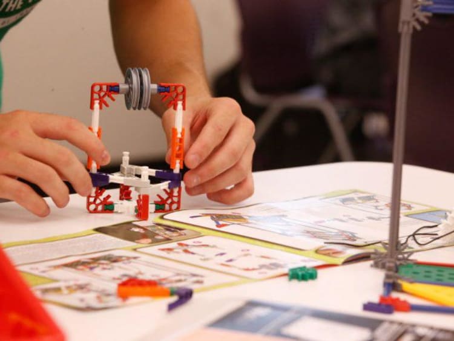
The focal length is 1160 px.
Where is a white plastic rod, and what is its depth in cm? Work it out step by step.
Pixel: (179, 118)
Edge pixels: (178, 136), (179, 100)
Apparent span = sqrt((179 - 178)**2 + (136 - 100)**2) = 36 px
Real span ~ 3.3 cm
Distance = focal length * real span / apparent span = 1160 * 3.3 / 36 = 106.3 cm
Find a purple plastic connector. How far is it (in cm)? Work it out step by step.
Pixel: (378, 308)
Edge pixels: (362, 305), (393, 309)
Apparent span = sqrt((393 - 362)**2 + (309 - 305)**2) = 31 px
Real span ~ 2.2 cm
Distance = focal length * real span / apparent span = 1160 * 2.2 / 31 = 82.3 cm
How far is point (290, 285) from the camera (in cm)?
85.5
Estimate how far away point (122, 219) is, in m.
1.01
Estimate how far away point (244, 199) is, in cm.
110.2
